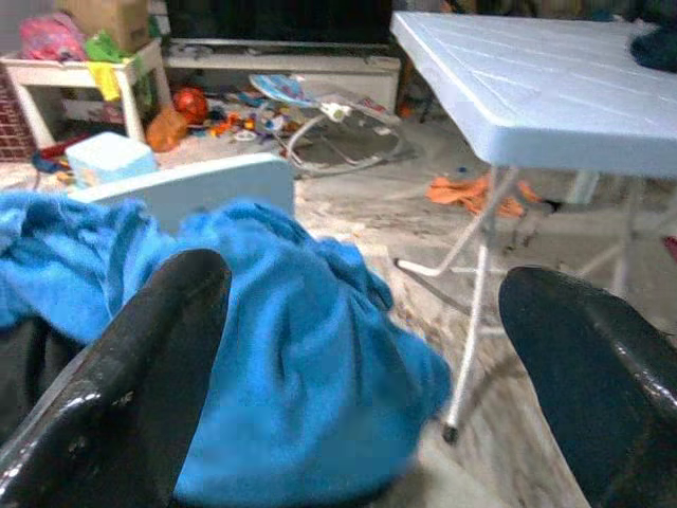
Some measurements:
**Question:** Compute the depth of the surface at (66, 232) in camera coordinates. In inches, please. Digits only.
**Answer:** 12

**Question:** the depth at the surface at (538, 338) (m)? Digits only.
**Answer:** 0.09

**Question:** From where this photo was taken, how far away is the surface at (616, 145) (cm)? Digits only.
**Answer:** 42

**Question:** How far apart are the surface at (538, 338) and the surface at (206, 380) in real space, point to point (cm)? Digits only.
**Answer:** 7

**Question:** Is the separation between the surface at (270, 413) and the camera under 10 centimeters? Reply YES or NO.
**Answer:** NO

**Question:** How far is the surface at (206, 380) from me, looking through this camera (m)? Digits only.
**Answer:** 0.09

